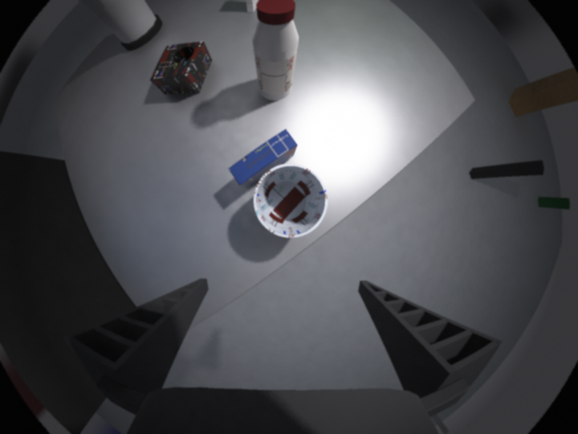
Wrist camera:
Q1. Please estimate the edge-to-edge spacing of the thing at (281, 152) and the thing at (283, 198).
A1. 0.3 inches

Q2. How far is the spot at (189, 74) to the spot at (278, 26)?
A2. 5.3 inches

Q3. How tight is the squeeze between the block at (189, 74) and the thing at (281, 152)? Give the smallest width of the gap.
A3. 5.3 inches

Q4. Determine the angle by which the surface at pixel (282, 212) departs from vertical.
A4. 89°

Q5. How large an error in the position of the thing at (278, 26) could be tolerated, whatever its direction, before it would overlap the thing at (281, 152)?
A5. 2.4 inches

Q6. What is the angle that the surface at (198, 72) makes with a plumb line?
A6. 0°

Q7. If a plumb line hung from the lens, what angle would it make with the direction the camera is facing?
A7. 6°

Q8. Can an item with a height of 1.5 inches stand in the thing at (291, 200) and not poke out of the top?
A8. yes

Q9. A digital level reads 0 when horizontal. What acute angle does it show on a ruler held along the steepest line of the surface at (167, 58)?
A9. 0°

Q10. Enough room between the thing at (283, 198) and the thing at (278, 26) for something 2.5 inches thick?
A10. yes

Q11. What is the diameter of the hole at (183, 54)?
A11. 1.2 inches

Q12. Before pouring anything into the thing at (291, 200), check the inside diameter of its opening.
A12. 2.4 inches

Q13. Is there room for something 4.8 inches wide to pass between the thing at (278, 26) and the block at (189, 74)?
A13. no

